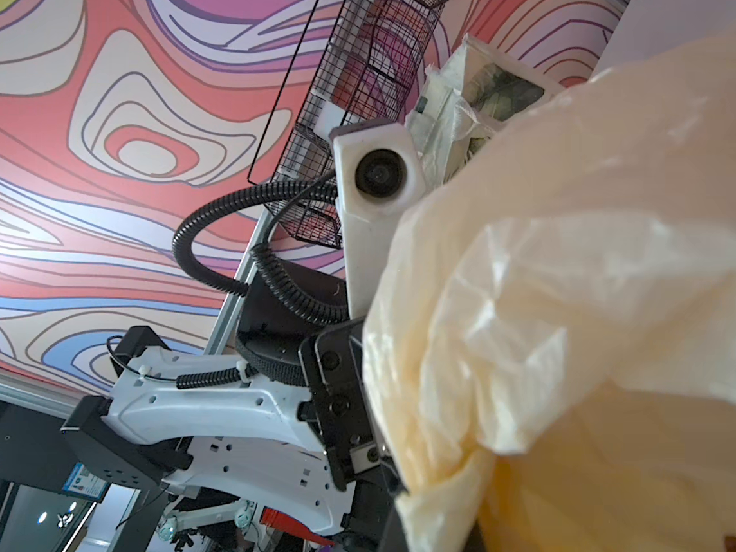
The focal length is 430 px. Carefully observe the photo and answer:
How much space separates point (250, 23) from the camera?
666mm

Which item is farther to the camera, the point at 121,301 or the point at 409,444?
the point at 121,301

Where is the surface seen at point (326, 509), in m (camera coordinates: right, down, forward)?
(-0.040, 0.236, 0.512)

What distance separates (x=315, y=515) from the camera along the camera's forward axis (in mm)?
505

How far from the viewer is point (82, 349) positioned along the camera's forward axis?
853 millimetres

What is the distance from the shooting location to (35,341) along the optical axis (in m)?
0.846

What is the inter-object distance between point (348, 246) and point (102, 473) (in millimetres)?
351

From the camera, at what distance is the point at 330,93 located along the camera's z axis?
0.674 meters

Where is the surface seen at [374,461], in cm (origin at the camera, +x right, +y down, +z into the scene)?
(0.4, 7.5, 20.0)

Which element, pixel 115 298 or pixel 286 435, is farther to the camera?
pixel 115 298

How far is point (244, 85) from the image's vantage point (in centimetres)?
69.8

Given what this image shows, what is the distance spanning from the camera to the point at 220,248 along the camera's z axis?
78.9cm

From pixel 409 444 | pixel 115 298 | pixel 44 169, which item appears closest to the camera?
pixel 409 444

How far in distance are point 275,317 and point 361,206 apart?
0.105m

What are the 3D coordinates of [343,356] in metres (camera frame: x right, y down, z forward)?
(-0.009, 0.031, 0.190)

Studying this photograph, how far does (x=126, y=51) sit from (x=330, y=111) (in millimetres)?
339

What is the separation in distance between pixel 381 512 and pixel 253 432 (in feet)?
0.846

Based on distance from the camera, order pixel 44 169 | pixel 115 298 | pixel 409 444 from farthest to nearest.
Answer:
1. pixel 115 298
2. pixel 44 169
3. pixel 409 444

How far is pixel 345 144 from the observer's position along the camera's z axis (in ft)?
0.557

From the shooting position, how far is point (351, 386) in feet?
0.639

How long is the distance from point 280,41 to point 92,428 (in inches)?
21.36

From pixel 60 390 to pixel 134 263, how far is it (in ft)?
0.867

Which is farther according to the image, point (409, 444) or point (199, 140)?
point (199, 140)
